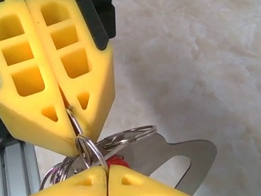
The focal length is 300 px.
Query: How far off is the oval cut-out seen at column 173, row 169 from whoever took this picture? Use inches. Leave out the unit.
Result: 14.9
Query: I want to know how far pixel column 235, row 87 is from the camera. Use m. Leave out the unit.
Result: 0.446
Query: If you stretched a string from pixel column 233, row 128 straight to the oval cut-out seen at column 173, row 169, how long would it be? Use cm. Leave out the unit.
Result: 10.0
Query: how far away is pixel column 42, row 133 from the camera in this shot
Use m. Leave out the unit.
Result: 0.106
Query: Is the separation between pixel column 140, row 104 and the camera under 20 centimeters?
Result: no
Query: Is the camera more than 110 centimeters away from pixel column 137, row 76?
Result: no
